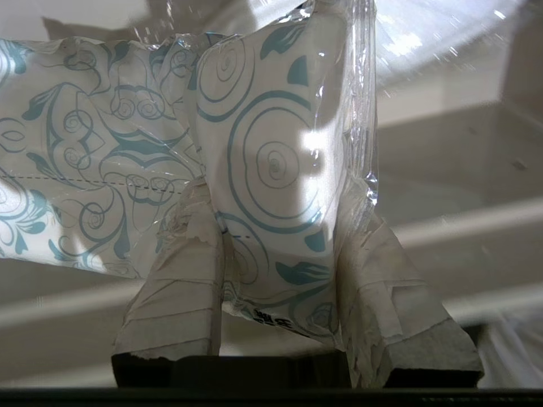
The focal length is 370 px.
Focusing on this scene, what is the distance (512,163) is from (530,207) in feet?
0.17

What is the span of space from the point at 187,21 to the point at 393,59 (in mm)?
165

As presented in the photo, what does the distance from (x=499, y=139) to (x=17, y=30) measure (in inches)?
15.68

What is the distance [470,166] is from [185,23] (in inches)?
9.63

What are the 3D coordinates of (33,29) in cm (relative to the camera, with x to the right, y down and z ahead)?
(-18.2, -13.3, 26.5)

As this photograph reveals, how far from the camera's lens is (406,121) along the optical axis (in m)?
0.37

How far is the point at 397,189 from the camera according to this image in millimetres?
292

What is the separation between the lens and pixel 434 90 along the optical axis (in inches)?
14.24

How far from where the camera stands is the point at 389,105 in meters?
0.36

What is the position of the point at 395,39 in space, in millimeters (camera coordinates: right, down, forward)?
(96, -128, 292)

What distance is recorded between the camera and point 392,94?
35.8 centimetres

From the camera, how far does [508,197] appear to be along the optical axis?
0.27 metres

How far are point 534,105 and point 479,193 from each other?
0.12 meters

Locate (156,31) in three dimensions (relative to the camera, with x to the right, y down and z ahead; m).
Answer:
(-0.085, -0.126, 0.262)

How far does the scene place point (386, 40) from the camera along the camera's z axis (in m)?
0.29

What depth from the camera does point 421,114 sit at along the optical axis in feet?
1.22

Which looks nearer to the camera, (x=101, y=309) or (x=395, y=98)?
(x=101, y=309)

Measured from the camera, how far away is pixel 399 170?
31.2 cm

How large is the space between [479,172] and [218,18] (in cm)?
22.8
